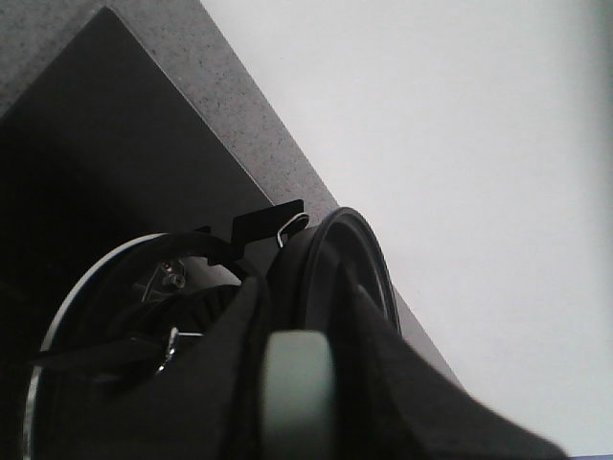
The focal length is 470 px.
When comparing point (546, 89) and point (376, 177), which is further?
point (376, 177)

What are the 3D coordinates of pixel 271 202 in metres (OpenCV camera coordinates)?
(-0.030, -0.005, 0.394)

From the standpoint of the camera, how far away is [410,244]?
0.560 metres

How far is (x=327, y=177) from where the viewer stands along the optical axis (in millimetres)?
496

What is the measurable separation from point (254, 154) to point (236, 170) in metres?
0.038

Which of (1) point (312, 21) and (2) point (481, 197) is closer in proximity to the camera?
(1) point (312, 21)

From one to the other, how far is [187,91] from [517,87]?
10.39 inches

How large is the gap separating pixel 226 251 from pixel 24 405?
13.2 centimetres

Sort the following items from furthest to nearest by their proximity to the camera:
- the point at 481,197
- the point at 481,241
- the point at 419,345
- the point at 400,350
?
1. the point at 419,345
2. the point at 481,241
3. the point at 481,197
4. the point at 400,350

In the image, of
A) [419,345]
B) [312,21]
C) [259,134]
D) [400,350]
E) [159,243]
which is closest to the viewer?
[400,350]

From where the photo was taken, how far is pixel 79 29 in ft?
0.847

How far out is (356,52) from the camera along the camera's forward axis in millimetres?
385

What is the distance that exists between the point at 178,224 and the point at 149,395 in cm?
22.4

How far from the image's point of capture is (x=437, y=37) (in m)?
0.367

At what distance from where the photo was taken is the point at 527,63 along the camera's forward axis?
37.2 centimetres

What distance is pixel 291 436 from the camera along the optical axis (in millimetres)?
84

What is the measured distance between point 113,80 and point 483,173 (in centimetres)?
34.4

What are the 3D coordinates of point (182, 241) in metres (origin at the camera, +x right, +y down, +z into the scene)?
(-0.068, 0.018, 0.255)

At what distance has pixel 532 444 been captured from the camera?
62 millimetres

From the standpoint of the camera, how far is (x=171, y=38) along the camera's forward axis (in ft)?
1.084

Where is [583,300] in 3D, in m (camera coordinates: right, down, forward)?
(0.345, 0.114, 0.592)

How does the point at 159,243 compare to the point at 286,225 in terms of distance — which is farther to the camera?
the point at 286,225

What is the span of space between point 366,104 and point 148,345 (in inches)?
12.57
